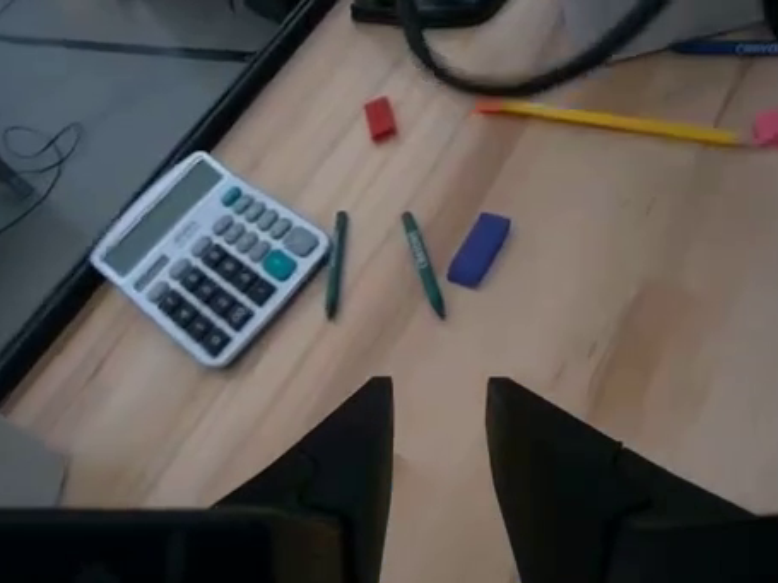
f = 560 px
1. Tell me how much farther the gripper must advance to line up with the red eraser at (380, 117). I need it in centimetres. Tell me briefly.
Approximately 36.3 cm.
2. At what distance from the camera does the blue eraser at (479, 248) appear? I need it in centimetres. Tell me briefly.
About 33.4 cm.
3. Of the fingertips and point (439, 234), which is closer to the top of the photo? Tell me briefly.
Point (439, 234) is nearer the top of the photo than the fingertips.
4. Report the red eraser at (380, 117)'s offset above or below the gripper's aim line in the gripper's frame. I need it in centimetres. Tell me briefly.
Looks like 5.2 cm up.
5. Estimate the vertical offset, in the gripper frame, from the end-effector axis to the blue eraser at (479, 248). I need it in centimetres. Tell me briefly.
The gripper should go 2.3 cm down.
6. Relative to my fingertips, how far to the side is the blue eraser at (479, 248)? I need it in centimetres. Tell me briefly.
I'd say 3.9 cm to the right.
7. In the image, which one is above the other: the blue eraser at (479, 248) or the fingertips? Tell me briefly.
The blue eraser at (479, 248) appears above the fingertips in the image.
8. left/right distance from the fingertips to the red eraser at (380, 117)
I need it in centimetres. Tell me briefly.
Estimate: 2.5 cm to the left.
